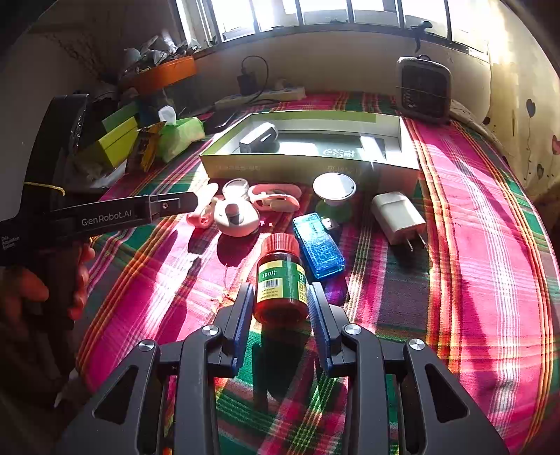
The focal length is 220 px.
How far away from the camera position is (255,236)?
0.604 feet

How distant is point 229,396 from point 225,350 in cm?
6.2

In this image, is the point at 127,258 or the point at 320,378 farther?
the point at 127,258

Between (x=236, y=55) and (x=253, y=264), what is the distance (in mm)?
682

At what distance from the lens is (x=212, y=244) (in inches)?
7.35

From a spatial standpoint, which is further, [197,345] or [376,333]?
[376,333]

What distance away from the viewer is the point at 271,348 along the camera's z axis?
12.0 cm

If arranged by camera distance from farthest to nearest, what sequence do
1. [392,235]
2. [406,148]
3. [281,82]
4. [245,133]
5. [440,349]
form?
[281,82]
[245,133]
[406,148]
[392,235]
[440,349]

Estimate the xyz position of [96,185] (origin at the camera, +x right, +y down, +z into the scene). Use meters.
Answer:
(-0.477, -0.129, 0.404)

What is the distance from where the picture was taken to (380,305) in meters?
0.125

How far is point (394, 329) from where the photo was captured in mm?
112

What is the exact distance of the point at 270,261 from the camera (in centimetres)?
12.5

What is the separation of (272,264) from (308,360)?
62 mm

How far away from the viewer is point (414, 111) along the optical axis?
1.022ft

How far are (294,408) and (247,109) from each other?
22.24 inches

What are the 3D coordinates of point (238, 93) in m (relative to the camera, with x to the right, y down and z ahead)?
(-0.131, -0.464, 0.592)

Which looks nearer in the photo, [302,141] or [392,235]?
[392,235]

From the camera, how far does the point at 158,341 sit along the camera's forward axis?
130mm

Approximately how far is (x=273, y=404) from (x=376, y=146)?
276mm

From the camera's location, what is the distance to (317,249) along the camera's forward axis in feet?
0.486

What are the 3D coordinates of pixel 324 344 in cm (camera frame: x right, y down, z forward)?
(1.8, 4.3, 7.5)

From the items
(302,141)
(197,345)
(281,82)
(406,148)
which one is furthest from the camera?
(281,82)
